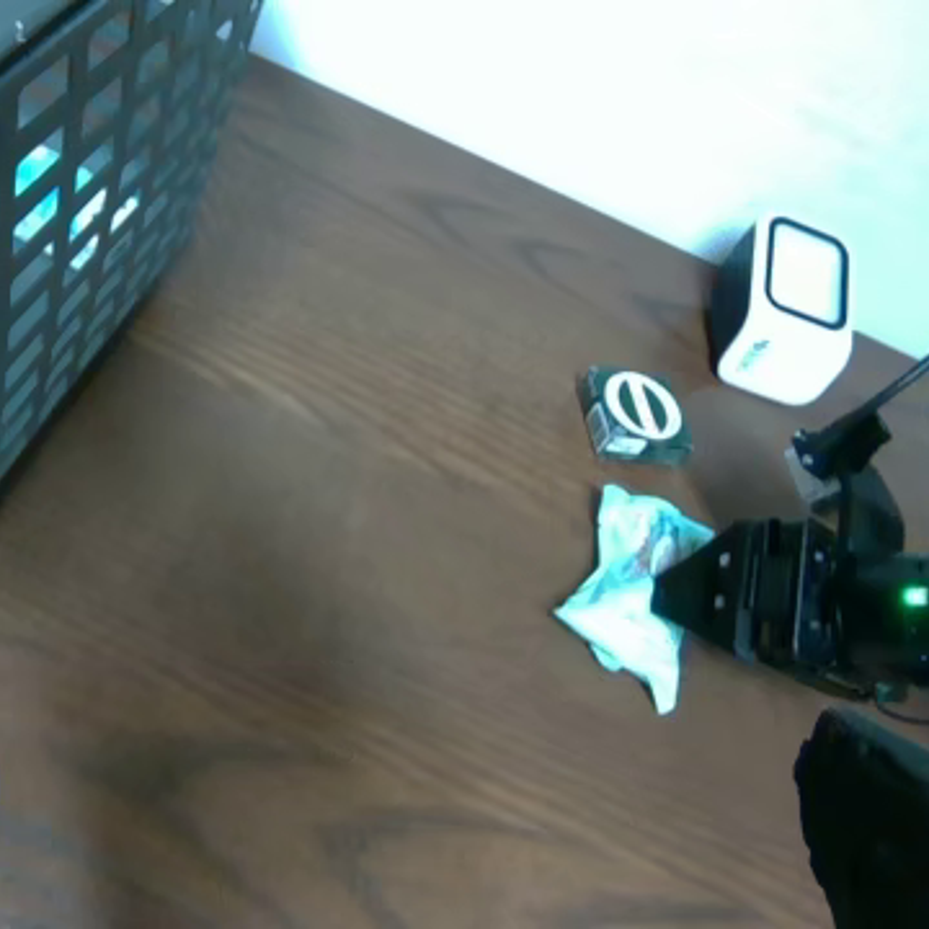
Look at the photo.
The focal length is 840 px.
the crinkled turquoise plastic packet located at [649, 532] distance (gripper tips) (centimeters): 41.9
